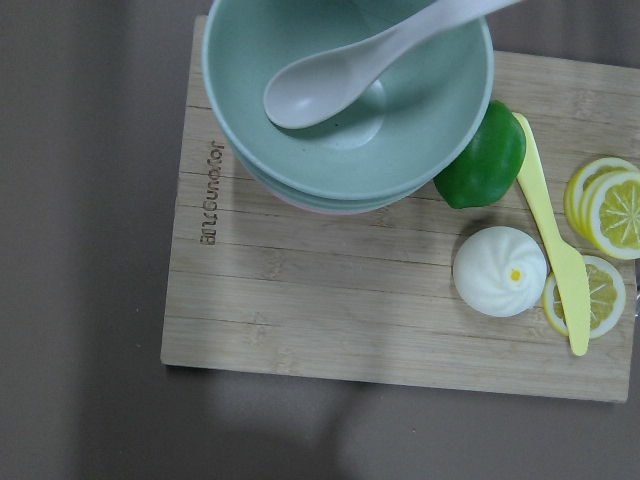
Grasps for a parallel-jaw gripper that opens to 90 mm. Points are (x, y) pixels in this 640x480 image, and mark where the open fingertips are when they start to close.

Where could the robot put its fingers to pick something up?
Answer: [[480, 327], [502, 211]]

